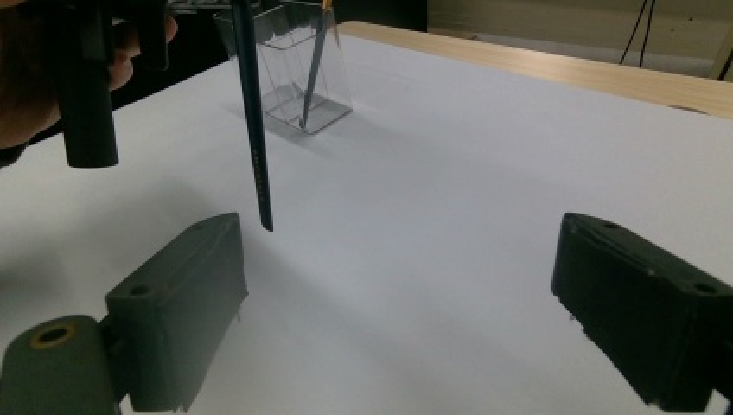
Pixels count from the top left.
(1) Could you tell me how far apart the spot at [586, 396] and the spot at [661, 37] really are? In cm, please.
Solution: around 141.6 cm
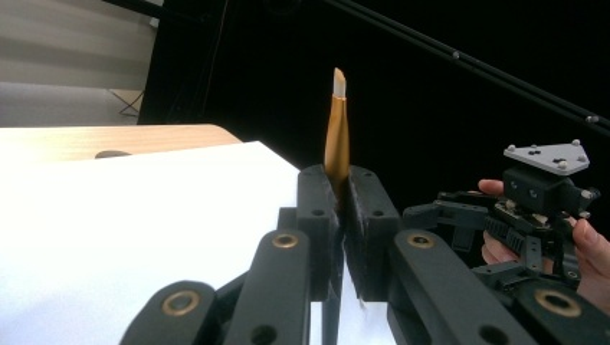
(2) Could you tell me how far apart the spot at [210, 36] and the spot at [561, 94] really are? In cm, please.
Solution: around 123.8 cm
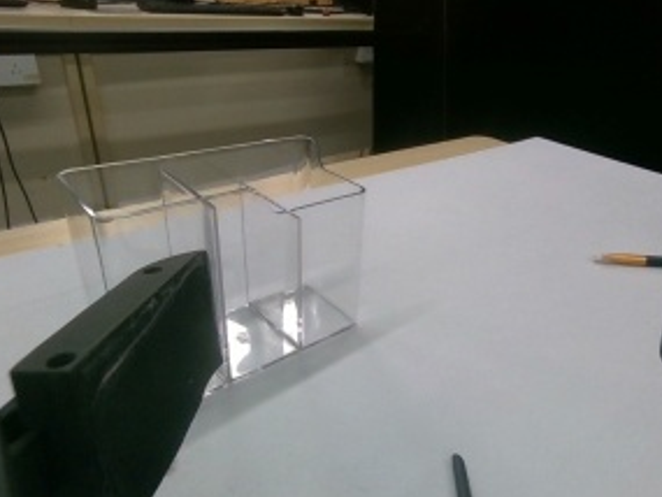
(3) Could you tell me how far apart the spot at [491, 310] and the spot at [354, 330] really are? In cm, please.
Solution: around 9.2 cm
